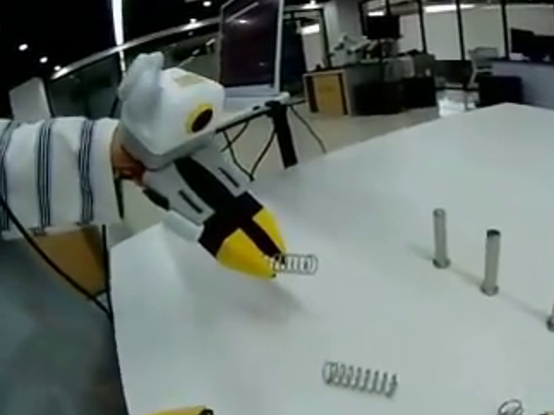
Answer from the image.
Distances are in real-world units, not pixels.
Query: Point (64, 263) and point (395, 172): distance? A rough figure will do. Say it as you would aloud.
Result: One thousand nine hundred seventy-eight millimetres.
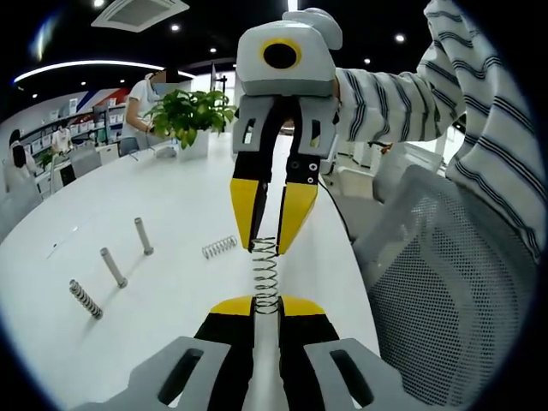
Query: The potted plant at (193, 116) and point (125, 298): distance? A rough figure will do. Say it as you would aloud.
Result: Six hundred sixty-seven millimetres.
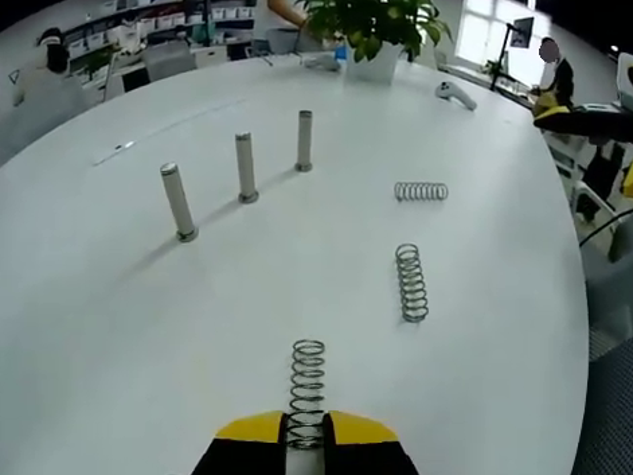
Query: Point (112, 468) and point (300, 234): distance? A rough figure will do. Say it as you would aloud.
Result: One hundred eighty-nine millimetres.
